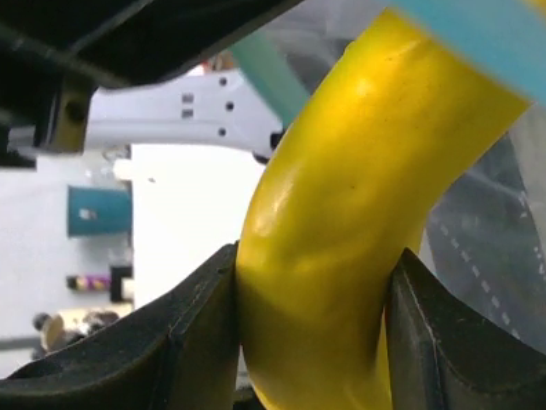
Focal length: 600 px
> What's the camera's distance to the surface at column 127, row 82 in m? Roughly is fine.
0.15 metres
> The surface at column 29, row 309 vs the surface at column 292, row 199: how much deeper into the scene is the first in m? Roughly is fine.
2.61 metres
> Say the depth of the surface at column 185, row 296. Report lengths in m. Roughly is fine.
0.11 metres
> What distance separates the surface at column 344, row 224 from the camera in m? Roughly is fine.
0.11 metres
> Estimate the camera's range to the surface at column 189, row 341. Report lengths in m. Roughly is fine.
0.09 metres
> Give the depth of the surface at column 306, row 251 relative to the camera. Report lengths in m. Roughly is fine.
0.12 metres
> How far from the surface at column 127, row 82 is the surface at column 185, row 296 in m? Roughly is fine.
0.07 metres
